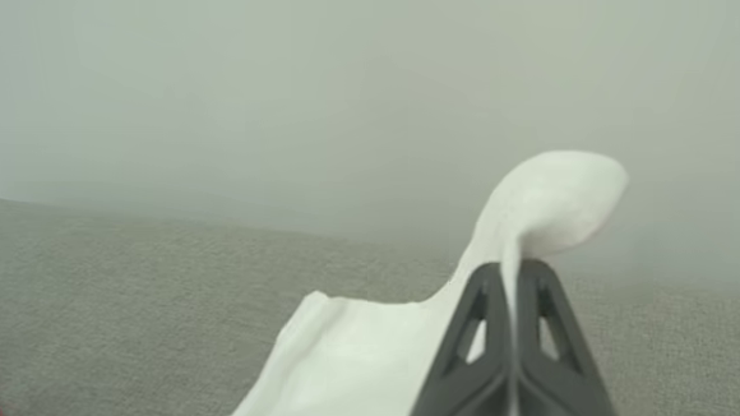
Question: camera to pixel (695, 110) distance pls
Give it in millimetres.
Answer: Looks like 333 mm.

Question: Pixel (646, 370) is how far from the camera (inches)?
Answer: It's 9.9 in away.

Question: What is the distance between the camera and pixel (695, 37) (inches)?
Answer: Around 12.3 in.

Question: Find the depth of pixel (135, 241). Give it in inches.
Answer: Close to 15.4 in.

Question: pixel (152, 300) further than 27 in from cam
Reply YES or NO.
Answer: NO

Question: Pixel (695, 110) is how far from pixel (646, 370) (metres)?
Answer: Around 0.165 m, point to point.

